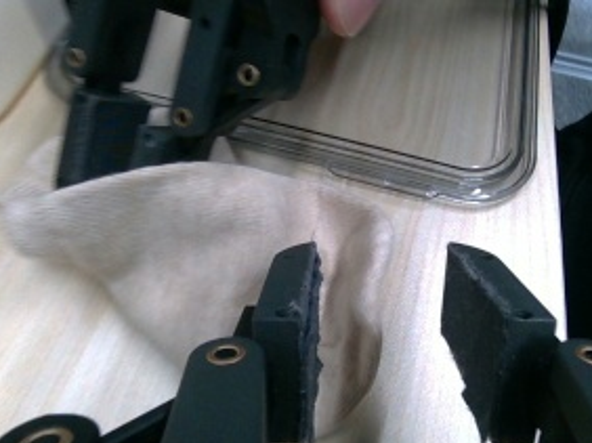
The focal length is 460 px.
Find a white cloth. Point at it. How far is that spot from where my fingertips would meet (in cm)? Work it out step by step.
Where the fingertips would meet: at (380, 282), depth ≈ 11.4 cm
White cloth: at (173, 231), depth ≈ 12.7 cm
Forward = object depth - fingertip depth = 12.7 - 11.4 = 1.3 cm
Right of the fingertips ≈ -5.7 cm
Down from the fingertips ≈ -1.3 cm
Straight-line distance = √(forward² + right² + down²) = √(1.3² + (-5.7)² + (-1.3)²) = 6.0 cm
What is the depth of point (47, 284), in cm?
14.5
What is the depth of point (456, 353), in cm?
9.5
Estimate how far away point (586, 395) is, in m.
0.060
